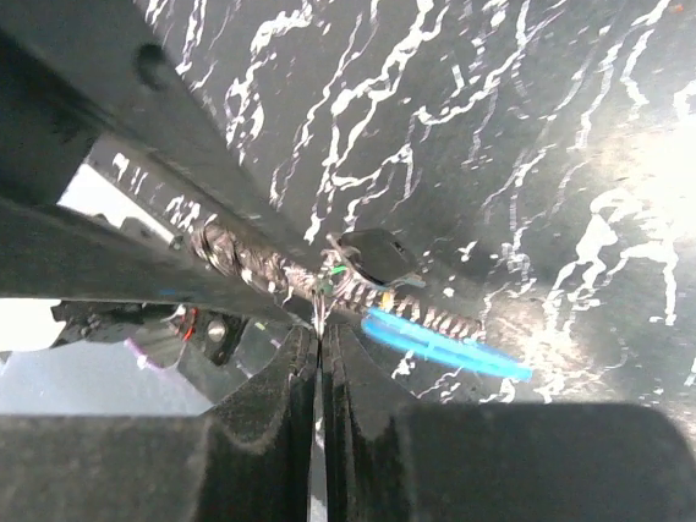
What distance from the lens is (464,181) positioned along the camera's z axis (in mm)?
357

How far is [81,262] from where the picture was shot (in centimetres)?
9.5

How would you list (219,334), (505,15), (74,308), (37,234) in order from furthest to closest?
(219,334) → (74,308) → (505,15) → (37,234)

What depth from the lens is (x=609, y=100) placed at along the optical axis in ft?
1.020

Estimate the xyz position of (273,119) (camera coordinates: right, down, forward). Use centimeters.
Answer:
(-6.7, -12.7, 43.2)

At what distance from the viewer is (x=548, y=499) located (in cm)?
3.0

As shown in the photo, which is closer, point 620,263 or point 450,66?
point 620,263

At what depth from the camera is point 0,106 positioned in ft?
0.303

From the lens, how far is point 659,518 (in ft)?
0.097

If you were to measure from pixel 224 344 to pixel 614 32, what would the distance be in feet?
1.329

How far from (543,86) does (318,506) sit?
395 millimetres

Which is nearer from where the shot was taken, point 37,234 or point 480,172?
point 37,234

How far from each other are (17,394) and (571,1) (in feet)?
2.656

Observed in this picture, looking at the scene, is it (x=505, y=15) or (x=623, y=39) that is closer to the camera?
(x=623, y=39)

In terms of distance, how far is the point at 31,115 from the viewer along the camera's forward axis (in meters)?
0.102

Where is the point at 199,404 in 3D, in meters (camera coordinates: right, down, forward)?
(-0.157, 0.152, 0.501)

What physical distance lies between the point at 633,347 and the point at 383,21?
296 mm

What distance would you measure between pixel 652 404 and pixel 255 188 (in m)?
0.308

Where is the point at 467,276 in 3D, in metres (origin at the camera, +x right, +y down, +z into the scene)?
(0.089, 0.012, 0.360)

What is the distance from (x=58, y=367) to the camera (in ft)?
2.051

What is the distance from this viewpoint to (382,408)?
8.0 centimetres

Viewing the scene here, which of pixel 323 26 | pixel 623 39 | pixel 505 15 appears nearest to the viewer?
pixel 623 39

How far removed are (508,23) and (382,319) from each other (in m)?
0.277
